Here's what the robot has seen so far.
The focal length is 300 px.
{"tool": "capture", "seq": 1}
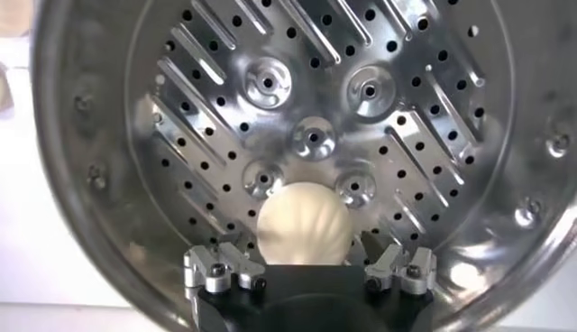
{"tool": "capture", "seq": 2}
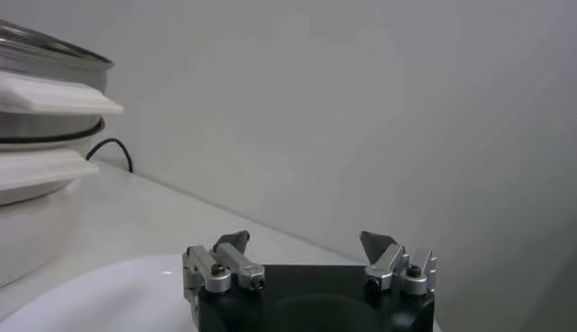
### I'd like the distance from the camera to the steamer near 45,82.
22.3 cm

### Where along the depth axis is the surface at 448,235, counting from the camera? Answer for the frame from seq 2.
52.7 cm

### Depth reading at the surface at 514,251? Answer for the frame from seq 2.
51.2 cm

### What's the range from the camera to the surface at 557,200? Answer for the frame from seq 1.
17.3 cm

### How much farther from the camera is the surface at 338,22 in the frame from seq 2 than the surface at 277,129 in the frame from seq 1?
27.6 cm

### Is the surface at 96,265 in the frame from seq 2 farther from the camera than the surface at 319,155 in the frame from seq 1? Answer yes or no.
yes

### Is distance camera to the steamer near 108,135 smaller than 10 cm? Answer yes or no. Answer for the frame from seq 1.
no

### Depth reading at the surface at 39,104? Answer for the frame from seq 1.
14.9 cm

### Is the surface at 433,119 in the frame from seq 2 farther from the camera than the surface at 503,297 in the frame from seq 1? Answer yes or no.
yes

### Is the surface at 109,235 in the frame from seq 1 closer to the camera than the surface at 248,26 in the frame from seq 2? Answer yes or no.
yes

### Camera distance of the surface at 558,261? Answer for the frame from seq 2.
50.4 cm

